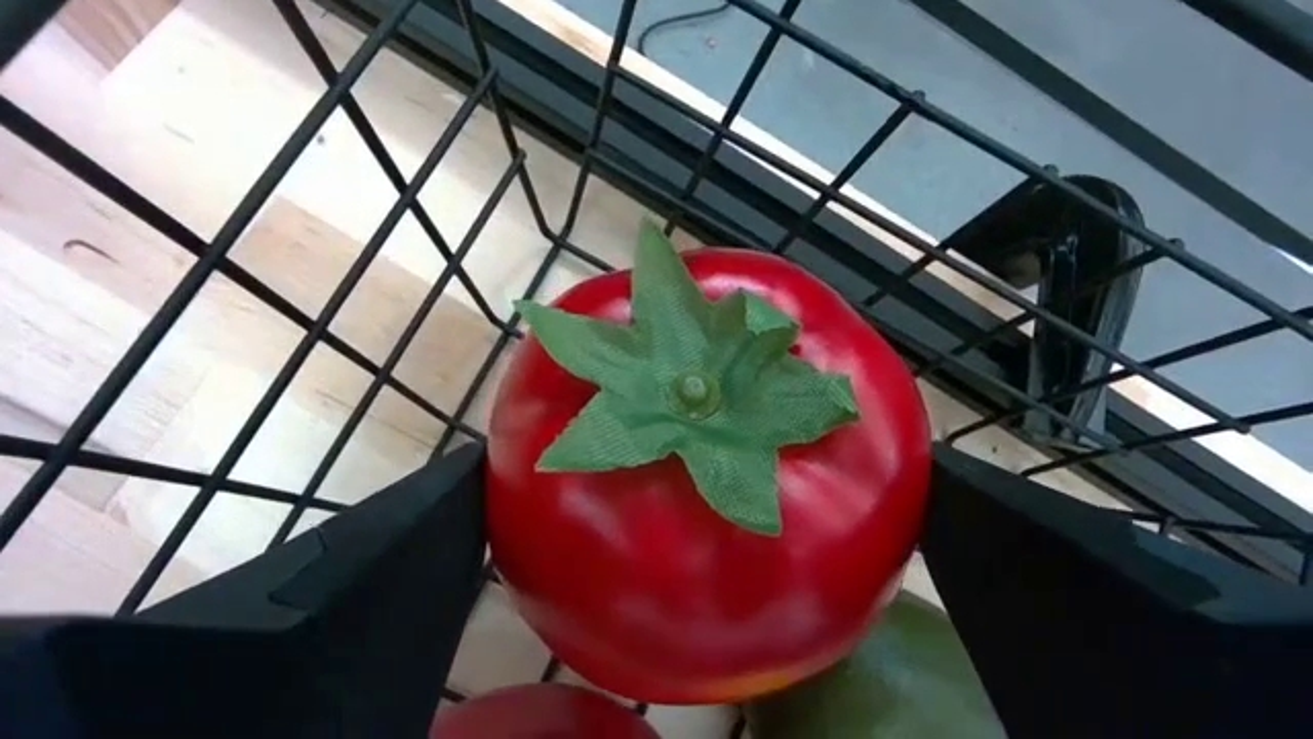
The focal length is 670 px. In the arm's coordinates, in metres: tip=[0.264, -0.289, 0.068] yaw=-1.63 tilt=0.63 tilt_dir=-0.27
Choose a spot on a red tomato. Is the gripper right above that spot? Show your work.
Red tomato: at (706, 473)
Going straight down, the gripper lands at: (715, 478)
Error right in the picture ≈ -0.009 m
Error up in the picture ≈ -0.003 m
Picture right, in the arm's axes = (cos(yaw), sin(yaw)) = (cos(-1.63), sin(-1.63)) = (-0.059, -0.998)
Picture up, in the arm's axes = (-sin(yaw), cos(yaw)) = (0.998, -0.059)
Move = error right × picture right + error up × picture up = -0.009 × (-0.059, -0.998) + (-0.003) × (0.998, -0.059) = (-0.002, 0.009) m
New position = tip + move = (0.264, -0.289) + (-0.002, 0.009) = (0.262, -0.280) m
Distance to move = √((-0.002)² + 0.009²) = 0.009 m
Lined up (within 0.02 m)? 0.009 < 0.02, so yes
